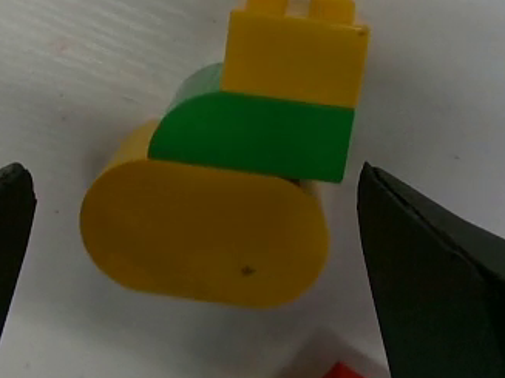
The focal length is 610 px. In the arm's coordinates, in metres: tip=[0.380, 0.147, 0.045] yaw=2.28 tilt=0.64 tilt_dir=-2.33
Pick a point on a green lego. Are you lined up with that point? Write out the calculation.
Green lego: at (258, 131)
Where the gripper would land if it went straight down: (194, 181)
Gap right in the image ~ 0.015 m
Gap up in the image ~ 0.013 m
Image right, in the arm's axes = (cos(yaw), sin(yaw)) = (cos(2.28), sin(2.28)) = (-0.651, 0.759)
Image up, in the arm's axes = (-sin(yaw), cos(yaw)) = (-0.759, -0.651)
Move = gap right * image right + gap up * image up = 0.015 * (-0.651, 0.759) + 0.013 * (-0.759, -0.651) = (-0.020, 0.003) m
Goal = tip + move = (0.380, 0.147) + (-0.020, 0.003) = (0.360, 0.150) m
Length of the move = sqrt((-0.020)**2 + 0.003**2) = 0.02022 m
Lined up (within 0.02 m)? 0.02022 >= 0.02, so no
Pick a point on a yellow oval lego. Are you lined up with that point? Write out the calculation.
Yellow oval lego: at (204, 232)
Where the gripper would land if it went straight down: (194, 181)
Gap right in the image ~ 0.002 m
Gap up in the image ~ -0.014 m
Image right, in the arm's axes = (cos(yaw), sin(yaw)) = (cos(2.28), sin(2.28)) = (-0.651, 0.759)
Image up, in the arm's axes = (-sin(yaw), cos(yaw)) = (-0.759, -0.651)
Move = gap right * image right + gap up * image up = 0.002 * (-0.651, 0.759) + (-0.014) * (-0.759, -0.651) = (0.009, 0.011) m
Goal = tip + move = (0.380, 0.147) + (0.009, 0.011) = (0.389, 0.158) m
Length of the move = sqrt(0.009**2 + 0.011**2) = 0.014 m
Lined up (within 0.02 m)? 0.014 < 0.02, so yes
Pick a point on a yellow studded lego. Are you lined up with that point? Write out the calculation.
Yellow studded lego: at (298, 51)
Where the gripper would land if it went straight down: (194, 181)
Gap right in the image ~ 0.024 m
Gap up in the image ~ 0.032 m
Image right, in the arm's axes = (cos(yaw), sin(yaw)) = (cos(2.28), sin(2.28)) = (-0.651, 0.759)
Image up, in the arm's axes = (-sin(yaw), cos(yaw)) = (-0.759, -0.651)
Move = gap right * image right + gap up * image up = 0.024 * (-0.651, 0.759) + 0.032 * (-0.759, -0.651) = (-0.040, -0.003) m
Goal = tip + move = (0.380, 0.147) + (-0.040, -0.003) = (0.340, 0.144) m
Length of the move = sqrt((-0.040)**2 + (-0.003)**2) = 0.040 m
Lined up (within 0.02 m)? 0.040 >= 0.02, so no
